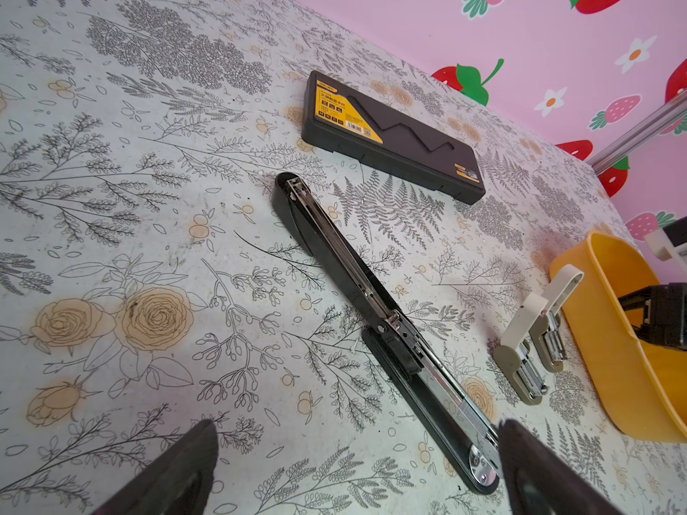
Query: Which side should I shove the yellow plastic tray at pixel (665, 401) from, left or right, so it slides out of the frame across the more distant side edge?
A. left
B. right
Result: B
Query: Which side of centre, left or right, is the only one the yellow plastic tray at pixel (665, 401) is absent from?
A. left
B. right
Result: A
